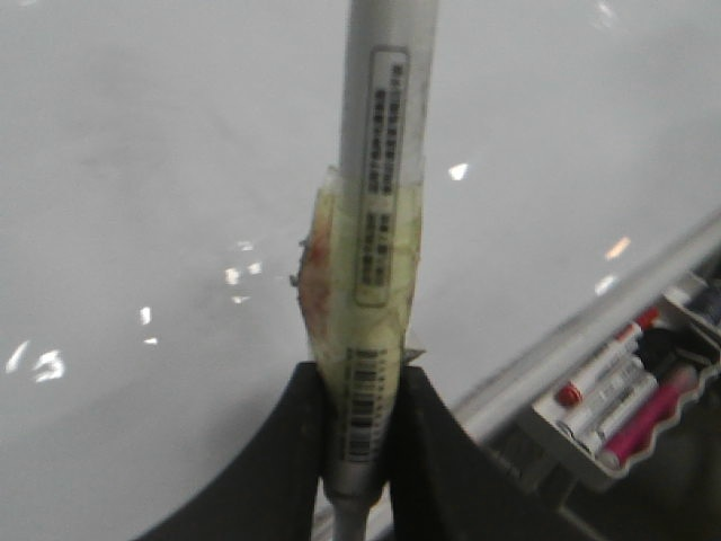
* **estimated depth of the surface at (318, 310):** 108 mm
* **estimated depth of the surface at (621, 319):** 274 mm
* **estimated depth of the surface at (415, 523):** 83 mm
